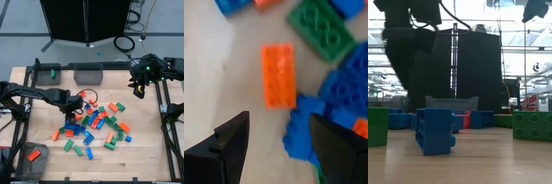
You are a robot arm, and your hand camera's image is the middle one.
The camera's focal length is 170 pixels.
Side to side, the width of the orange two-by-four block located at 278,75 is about 3.2 centimetres.
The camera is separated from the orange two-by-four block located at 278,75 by 16.1 centimetres.
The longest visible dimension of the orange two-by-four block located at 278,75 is 6.2 centimetres.
